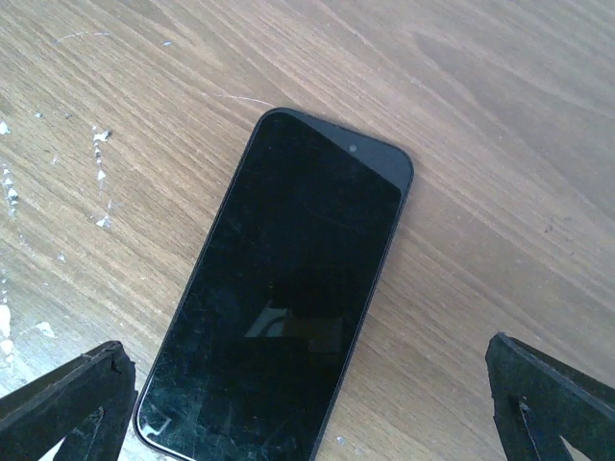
(1) How far is the spot at pixel (571, 373) from me, looking through this camera (mm)?
Solution: 69 mm
(2) Based on this photo, what's the distance between the spot at pixel (112, 55) and the spot at pixel (112, 432) (mm)?
Solution: 165 mm
(3) Check whether the distance from the camera to the spot at pixel (512, 272) is below 300 mm. Return a boolean.
Solution: true
(4) Camera distance of the spot at pixel (144, 166) (mm)?
Solution: 166 mm
(5) Find the distance between the spot at pixel (451, 47) and the camera. Measure in mm.
Solution: 182 mm
